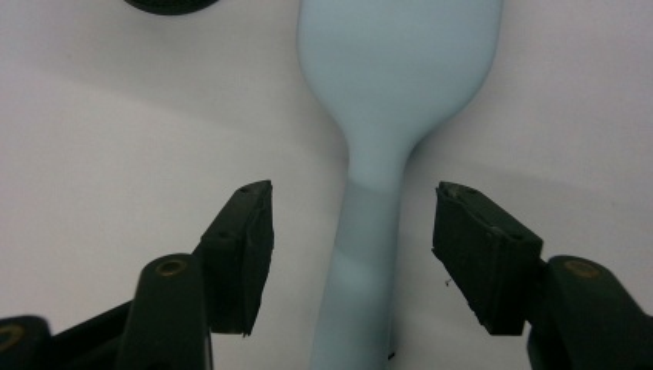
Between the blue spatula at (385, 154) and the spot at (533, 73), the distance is 8cm.
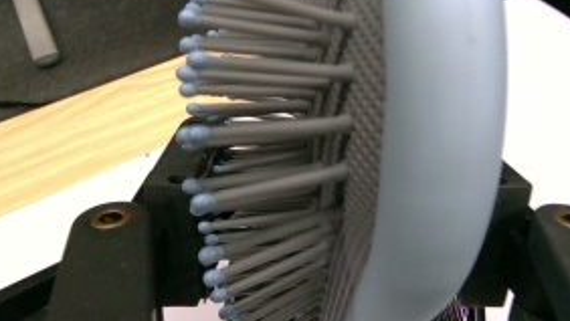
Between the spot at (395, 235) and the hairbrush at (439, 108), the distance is 2cm.
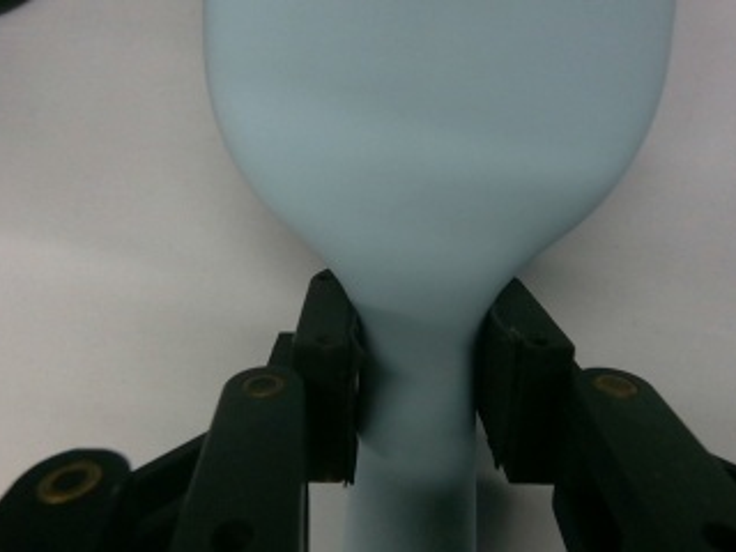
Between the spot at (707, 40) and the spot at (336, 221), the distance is 9cm.
